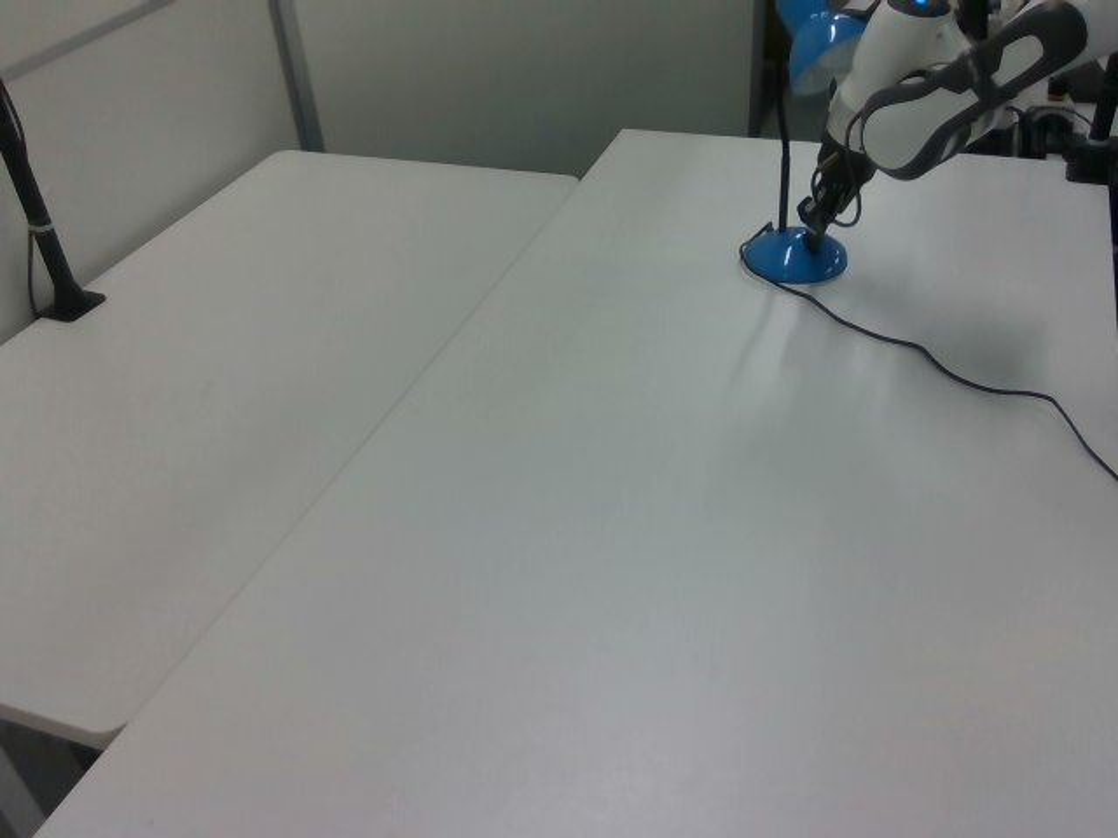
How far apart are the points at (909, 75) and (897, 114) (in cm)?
10.8
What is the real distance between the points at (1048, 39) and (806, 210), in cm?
39.8
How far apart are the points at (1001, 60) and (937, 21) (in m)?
0.149
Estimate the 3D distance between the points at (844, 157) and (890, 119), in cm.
18.1
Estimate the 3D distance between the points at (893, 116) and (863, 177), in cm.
20.6
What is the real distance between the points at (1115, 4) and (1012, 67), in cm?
9.7
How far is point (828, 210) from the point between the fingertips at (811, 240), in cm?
7.1
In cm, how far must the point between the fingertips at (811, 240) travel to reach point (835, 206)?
8.5
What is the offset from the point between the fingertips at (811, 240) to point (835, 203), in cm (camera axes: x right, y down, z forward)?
1.1, -3.3, -8.5
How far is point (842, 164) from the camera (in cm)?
129.9
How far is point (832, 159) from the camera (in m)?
1.305
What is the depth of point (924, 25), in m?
1.139
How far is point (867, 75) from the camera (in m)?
1.202
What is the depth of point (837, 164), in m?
1.304
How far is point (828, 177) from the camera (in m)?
1.322
